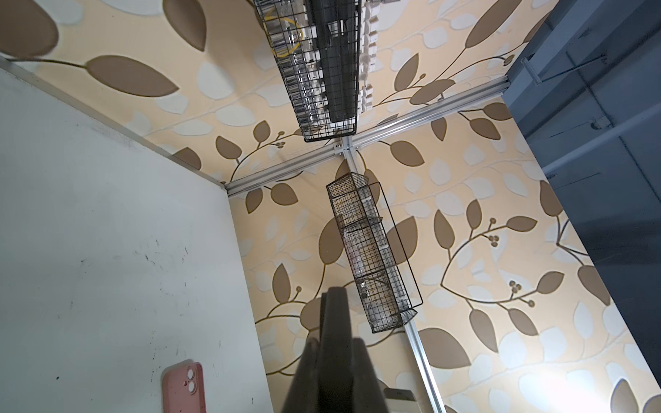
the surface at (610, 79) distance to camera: 2.234 meters
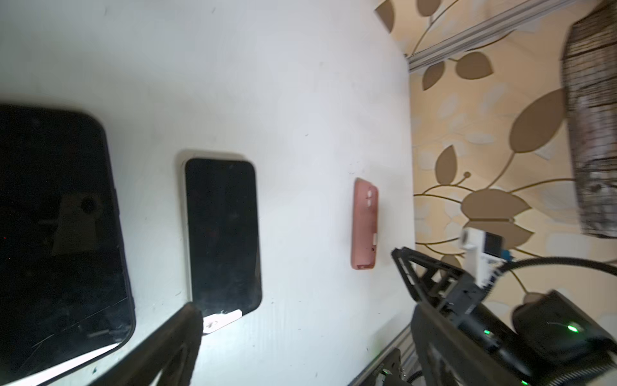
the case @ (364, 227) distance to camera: 0.411 meters
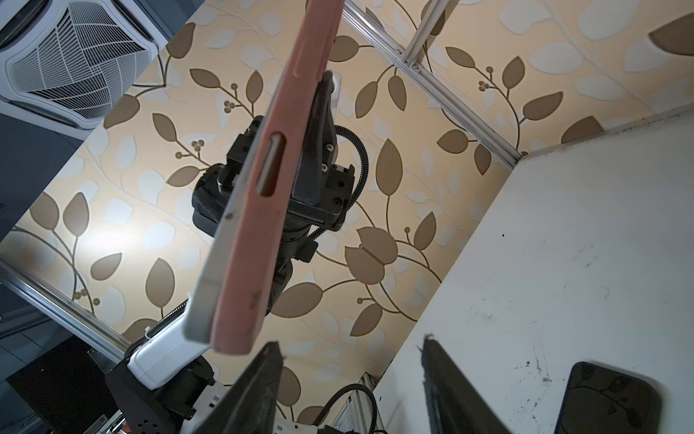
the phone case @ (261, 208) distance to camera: 0.083 meters
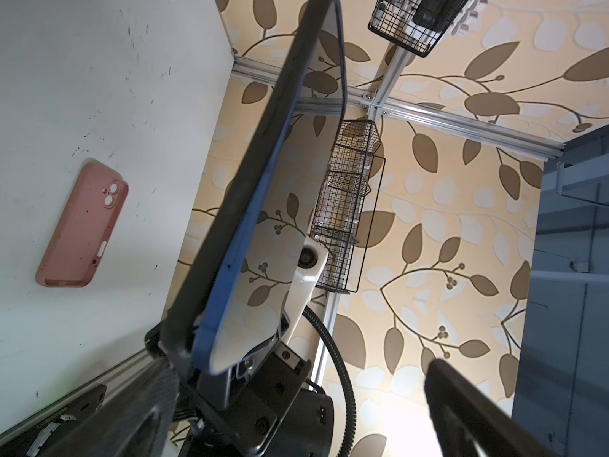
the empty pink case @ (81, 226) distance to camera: 0.329 meters
